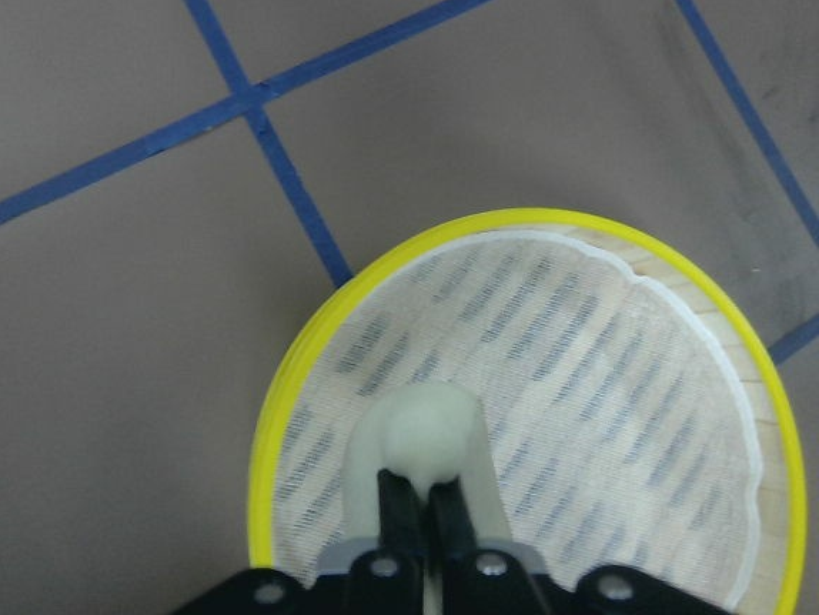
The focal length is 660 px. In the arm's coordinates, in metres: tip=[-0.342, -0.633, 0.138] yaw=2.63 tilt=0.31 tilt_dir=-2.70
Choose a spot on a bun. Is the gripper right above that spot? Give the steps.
Bun: at (423, 433)
Where the gripper would land: (347, 456)
Error right in the picture ~ -0.002 m
Error up in the picture ~ 0.020 m
Picture right, in the arm's axes = (cos(yaw), sin(yaw)) = (cos(2.63), sin(2.63)) = (-0.872, 0.490)
Picture up, in the arm's axes = (-sin(yaw), cos(yaw)) = (-0.490, -0.872)
Move = error right * picture right + error up * picture up = -0.002 * (-0.872, 0.490) + 0.020 * (-0.490, -0.872) = (-0.008, -0.018) m
Goal = tip + move = (-0.342, -0.633) + (-0.008, -0.018) = (-0.350, -0.651) m
Length of the move = sqrt((-0.008)**2 + (-0.018)**2) = 0.01970 m
Lined up (within 0.02 m)? 0.01970 < 0.02, so yes
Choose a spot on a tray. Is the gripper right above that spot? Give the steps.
Tray: at (288, 373)
Where the gripper would land: (347, 456)
Error right in the picture ~ -0.027 m
Error up in the picture ~ 0.033 m
Picture right, in the arm's axes = (cos(yaw), sin(yaw)) = (cos(2.63), sin(2.63)) = (-0.872, 0.490)
Picture up, in the arm's axes = (-sin(yaw), cos(yaw)) = (-0.490, -0.872)
Move = error right * picture right + error up * picture up = -0.027 * (-0.872, 0.490) + 0.033 * (-0.490, -0.872) = (0.007, -0.042) m
Goal = tip + move = (-0.342, -0.633) + (0.007, -0.042) = (-0.335, -0.675) m
Length of the move = sqrt(0.007**2 + (-0.042)**2) = 0.043 m
Lined up (within 0.02 m)? 0.043 >= 0.02, so no
